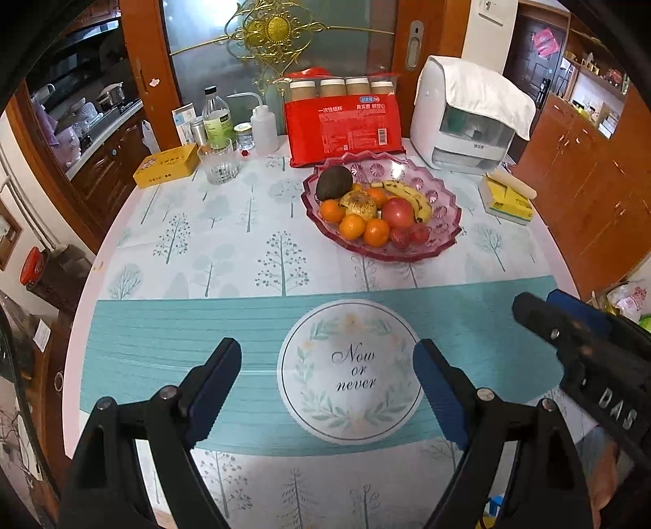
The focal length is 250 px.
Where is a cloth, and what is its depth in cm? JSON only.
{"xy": [483, 90], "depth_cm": 34.6}
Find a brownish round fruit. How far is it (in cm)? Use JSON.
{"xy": [359, 204], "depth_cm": 39.0}
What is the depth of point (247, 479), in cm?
23.1
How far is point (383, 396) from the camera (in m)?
0.297
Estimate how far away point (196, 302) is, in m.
0.363
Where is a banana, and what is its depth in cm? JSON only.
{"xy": [411, 197], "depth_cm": 42.2}
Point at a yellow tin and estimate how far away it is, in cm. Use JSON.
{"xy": [167, 165], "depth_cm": 50.6}
